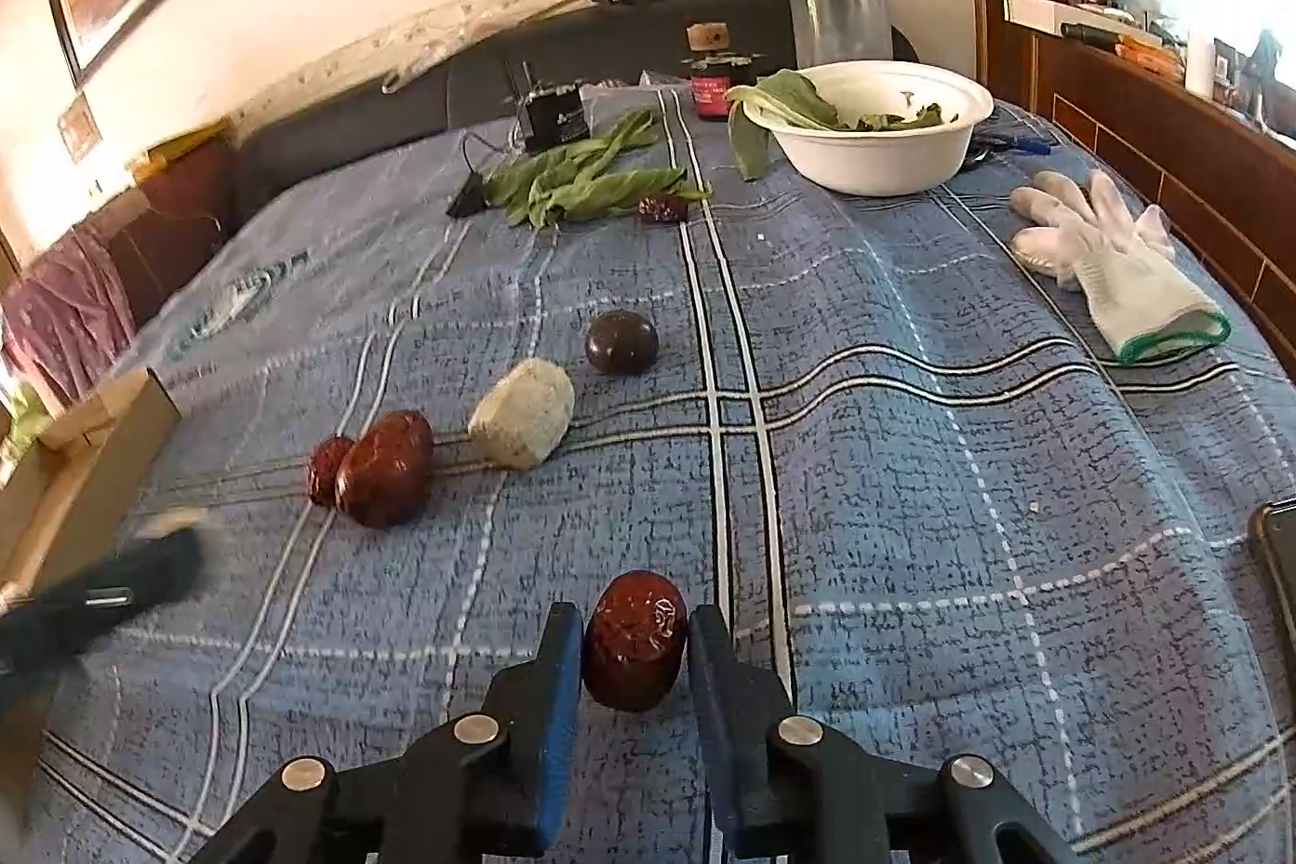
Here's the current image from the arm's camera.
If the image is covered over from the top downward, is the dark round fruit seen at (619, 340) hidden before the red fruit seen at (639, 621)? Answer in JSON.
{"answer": "yes"}
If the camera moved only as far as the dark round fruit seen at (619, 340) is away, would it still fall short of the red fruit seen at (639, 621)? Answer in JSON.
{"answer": "no"}
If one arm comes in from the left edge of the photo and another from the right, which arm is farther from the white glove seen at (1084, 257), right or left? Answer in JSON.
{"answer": "left"}
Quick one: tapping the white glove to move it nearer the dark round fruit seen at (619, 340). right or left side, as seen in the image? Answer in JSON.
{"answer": "right"}
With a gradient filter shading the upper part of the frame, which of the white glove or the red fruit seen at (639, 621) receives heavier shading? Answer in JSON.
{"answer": "the white glove"}
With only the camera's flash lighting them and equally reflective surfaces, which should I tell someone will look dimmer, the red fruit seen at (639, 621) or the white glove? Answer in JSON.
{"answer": "the white glove"}
